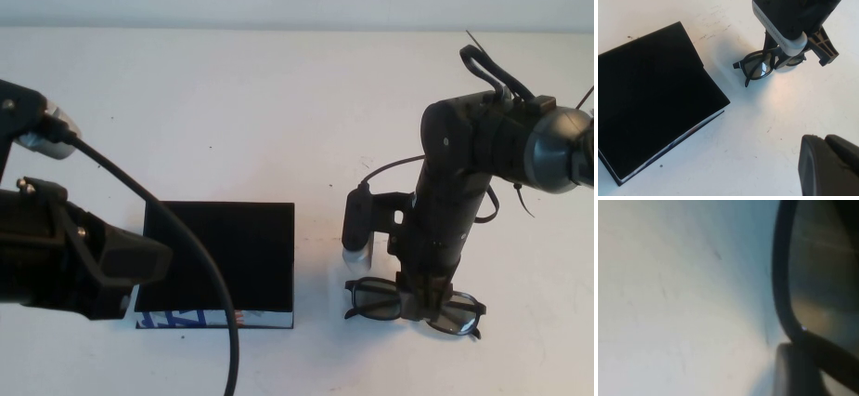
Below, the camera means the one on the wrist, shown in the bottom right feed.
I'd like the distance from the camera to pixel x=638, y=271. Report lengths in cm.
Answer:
14.0 cm
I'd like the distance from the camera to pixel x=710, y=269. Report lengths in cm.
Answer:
13.9 cm
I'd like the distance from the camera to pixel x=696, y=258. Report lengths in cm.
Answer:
13.8 cm
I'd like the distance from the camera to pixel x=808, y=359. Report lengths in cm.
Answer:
10.5 cm
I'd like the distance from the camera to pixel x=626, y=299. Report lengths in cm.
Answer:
14.3 cm
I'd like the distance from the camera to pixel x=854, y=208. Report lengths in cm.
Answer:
13.5 cm
